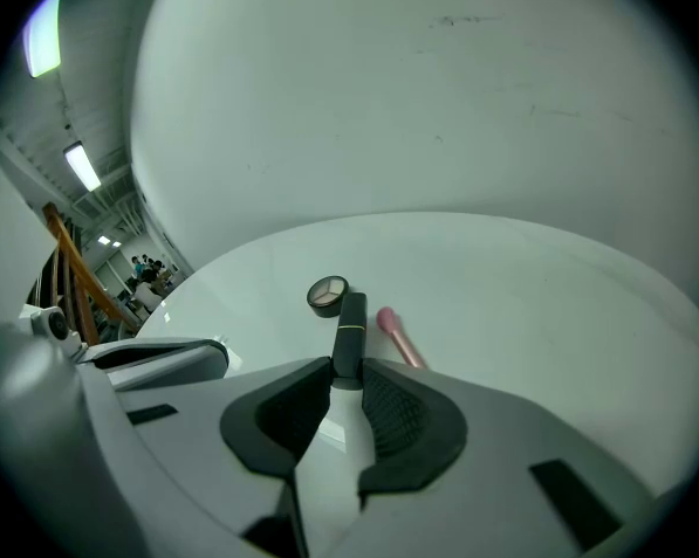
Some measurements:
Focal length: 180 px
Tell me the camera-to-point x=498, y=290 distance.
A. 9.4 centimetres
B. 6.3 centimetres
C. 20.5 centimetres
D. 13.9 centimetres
D.
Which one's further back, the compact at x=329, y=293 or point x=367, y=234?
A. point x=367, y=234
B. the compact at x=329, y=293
A.
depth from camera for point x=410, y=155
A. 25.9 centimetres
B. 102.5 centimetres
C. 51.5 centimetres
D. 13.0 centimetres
A.
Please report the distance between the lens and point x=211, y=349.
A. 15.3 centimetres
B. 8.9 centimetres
B.
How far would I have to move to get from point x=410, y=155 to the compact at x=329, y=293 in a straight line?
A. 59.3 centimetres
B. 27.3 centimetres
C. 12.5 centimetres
B.
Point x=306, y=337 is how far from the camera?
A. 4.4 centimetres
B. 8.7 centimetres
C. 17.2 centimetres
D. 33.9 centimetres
C.
